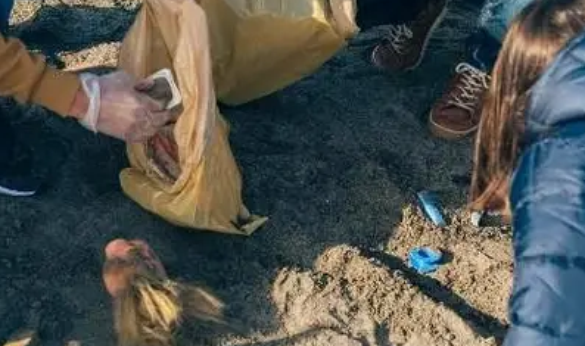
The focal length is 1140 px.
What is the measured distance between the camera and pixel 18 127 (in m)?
3.17

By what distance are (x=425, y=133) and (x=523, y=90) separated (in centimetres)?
120

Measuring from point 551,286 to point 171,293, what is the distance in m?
1.06

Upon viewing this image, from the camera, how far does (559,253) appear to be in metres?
1.84

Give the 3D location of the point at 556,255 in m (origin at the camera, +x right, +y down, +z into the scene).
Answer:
(0.42, 0.13, 1.84)

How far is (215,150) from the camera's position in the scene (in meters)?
2.82

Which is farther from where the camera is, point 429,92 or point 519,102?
point 429,92

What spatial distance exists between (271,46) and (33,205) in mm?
749

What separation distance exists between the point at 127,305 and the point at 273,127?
88 centimetres

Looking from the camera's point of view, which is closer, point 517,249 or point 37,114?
point 517,249

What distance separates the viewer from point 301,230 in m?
3.01

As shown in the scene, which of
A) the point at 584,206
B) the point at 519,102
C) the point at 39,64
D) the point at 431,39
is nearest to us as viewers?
the point at 584,206

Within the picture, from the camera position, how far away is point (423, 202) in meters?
3.14

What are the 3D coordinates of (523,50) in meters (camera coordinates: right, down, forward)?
(0.44, -0.23, 2.16)

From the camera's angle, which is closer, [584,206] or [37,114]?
[584,206]

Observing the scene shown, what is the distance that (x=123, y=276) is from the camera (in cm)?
263

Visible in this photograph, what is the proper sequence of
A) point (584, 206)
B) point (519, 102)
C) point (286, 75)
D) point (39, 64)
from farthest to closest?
point (286, 75) > point (39, 64) > point (519, 102) > point (584, 206)

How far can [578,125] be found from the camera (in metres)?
1.95

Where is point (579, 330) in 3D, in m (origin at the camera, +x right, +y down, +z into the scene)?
(0.46, 0.25, 1.84)

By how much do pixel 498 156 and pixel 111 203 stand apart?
44.7 inches

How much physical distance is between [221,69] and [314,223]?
0.50 m

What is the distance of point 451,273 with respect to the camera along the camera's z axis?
118 inches

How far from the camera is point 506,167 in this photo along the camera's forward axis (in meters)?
2.28
